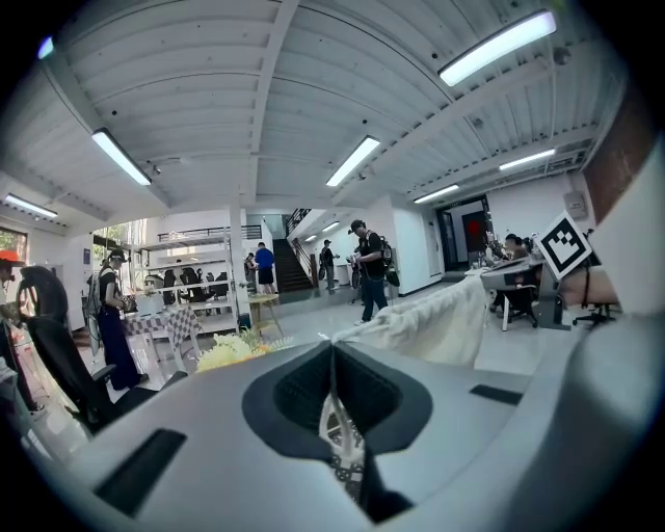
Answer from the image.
The camera depth at the spot at (345, 192) is 3.49 meters.
The spot at (371, 184) sits 3.43 meters from the camera.
Looking through the camera, the spot at (390, 288) is about 3.87 meters away.
Looking at the spot at (235, 171) and the spot at (340, 217), what sits nearer the lens is the spot at (235, 171).
In the real scene, the spot at (345, 192) and the spot at (235, 171) are separated by 2.36 meters, point to point.
The depth of the spot at (237, 180) is 2.48 meters.
The distance from the spot at (340, 217) to the spot at (214, 349) is 5.05 meters.
A straight line from the spot at (237, 180) to the spot at (390, 288) would be 4.19 meters long.
